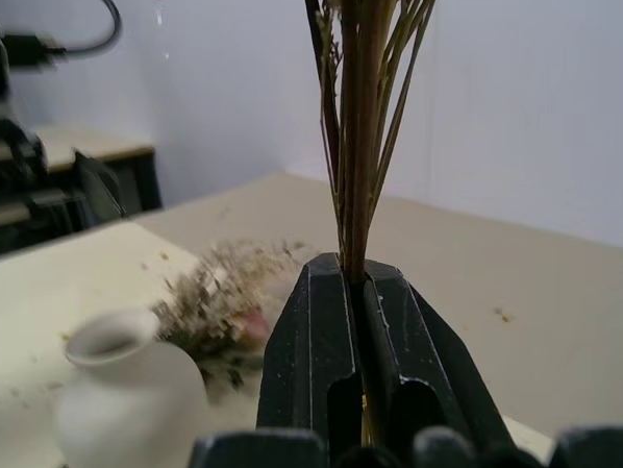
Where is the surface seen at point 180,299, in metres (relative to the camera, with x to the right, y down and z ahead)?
(-0.113, 0.057, 0.358)

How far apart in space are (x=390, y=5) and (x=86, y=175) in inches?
8.25

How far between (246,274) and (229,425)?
0.412 ft

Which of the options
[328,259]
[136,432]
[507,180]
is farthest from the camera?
[507,180]

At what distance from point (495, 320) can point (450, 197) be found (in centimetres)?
32.5

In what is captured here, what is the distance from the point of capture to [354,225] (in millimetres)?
79

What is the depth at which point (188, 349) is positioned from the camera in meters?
0.335

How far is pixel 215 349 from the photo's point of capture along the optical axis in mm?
343

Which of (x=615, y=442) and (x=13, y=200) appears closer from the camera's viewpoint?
(x=615, y=442)

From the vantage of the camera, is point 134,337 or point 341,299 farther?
point 134,337

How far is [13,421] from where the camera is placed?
334mm

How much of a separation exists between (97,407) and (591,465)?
223 mm

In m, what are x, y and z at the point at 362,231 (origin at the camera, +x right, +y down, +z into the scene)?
(0.010, 0.000, 0.079)

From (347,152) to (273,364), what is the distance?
0.126ft

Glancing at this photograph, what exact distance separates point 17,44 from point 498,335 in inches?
17.49

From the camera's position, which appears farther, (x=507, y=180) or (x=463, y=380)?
(x=507, y=180)

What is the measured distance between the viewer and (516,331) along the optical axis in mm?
412

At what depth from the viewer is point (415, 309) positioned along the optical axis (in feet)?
0.233

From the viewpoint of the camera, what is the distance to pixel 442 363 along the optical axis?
6.3 centimetres

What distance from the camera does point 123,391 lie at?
206 mm

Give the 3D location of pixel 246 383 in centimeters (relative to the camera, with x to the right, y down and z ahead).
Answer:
(-5.4, 12.4, 34.4)

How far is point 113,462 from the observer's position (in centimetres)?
20.5

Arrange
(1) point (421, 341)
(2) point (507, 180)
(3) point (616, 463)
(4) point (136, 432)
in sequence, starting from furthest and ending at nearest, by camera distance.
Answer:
(2) point (507, 180) → (4) point (136, 432) → (1) point (421, 341) → (3) point (616, 463)
